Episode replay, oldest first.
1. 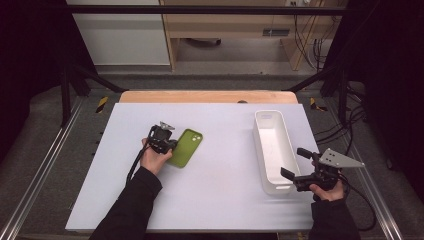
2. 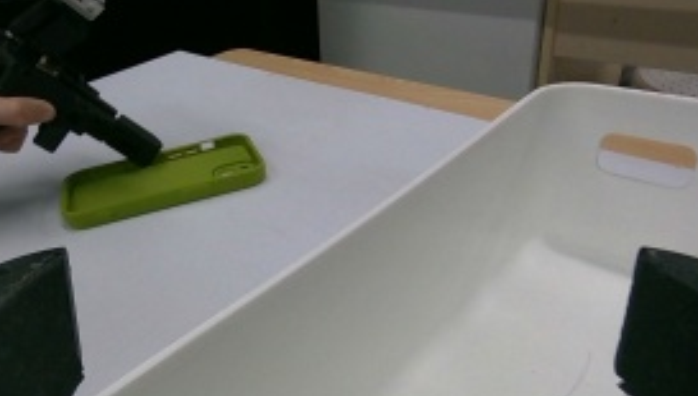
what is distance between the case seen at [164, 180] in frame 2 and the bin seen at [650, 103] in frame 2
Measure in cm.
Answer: 32.1 cm.
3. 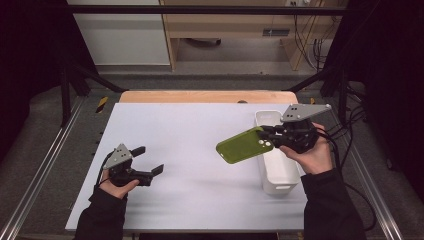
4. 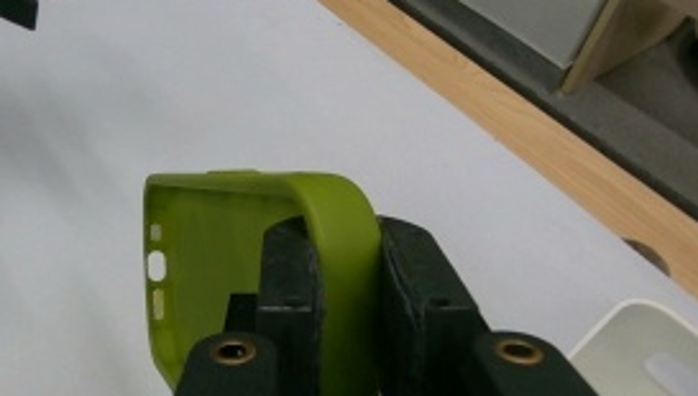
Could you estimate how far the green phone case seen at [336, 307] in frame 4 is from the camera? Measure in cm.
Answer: 9.0 cm.
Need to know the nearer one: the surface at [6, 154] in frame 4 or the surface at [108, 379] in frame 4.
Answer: The surface at [108, 379] in frame 4.
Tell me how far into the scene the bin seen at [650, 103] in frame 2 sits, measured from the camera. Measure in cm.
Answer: 26.5 cm.
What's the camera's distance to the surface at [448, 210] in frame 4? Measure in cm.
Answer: 43.9 cm.
